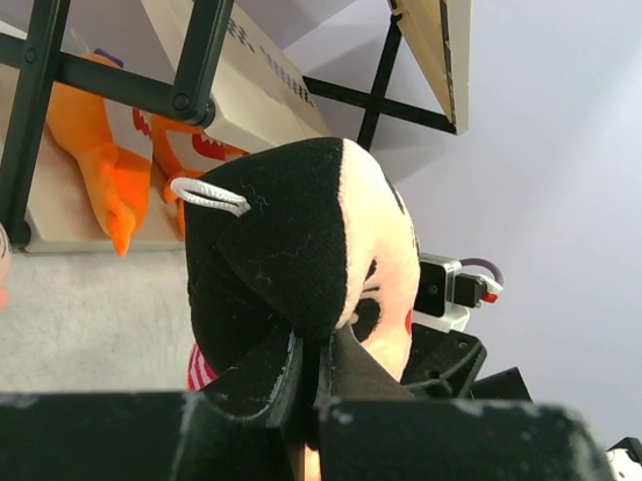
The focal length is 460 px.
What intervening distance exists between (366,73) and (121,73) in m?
0.580

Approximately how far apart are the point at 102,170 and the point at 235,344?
0.374 meters

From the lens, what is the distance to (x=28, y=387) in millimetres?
361

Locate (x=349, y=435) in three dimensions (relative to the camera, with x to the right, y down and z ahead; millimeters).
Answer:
(2, 13, 31)

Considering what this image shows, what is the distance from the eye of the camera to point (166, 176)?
62.9 centimetres

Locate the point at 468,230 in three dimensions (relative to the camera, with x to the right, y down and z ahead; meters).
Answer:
(0.253, -0.017, 0.780)

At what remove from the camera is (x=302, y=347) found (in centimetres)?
10.1

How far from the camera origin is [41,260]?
43.0 centimetres

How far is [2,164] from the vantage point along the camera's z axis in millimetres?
387

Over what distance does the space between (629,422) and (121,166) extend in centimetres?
81.8

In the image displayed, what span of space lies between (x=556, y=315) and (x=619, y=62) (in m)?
0.416

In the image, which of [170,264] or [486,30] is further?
[486,30]

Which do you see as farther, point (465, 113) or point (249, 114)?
point (465, 113)

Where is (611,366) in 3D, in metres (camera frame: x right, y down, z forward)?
(0.467, 0.203, 0.706)

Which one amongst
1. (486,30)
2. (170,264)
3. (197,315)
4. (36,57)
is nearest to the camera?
(197,315)

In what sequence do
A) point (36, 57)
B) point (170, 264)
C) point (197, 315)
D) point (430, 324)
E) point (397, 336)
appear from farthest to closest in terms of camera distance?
point (170, 264), point (36, 57), point (430, 324), point (397, 336), point (197, 315)

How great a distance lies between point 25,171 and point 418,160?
600 millimetres

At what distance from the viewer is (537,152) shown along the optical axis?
74.6 centimetres

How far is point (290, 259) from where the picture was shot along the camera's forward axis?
0.123m

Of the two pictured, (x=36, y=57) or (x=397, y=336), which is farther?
(x=36, y=57)

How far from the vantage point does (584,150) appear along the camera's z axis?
0.724 metres

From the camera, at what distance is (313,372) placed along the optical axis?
8.6 centimetres

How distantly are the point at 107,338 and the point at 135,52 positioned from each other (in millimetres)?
459
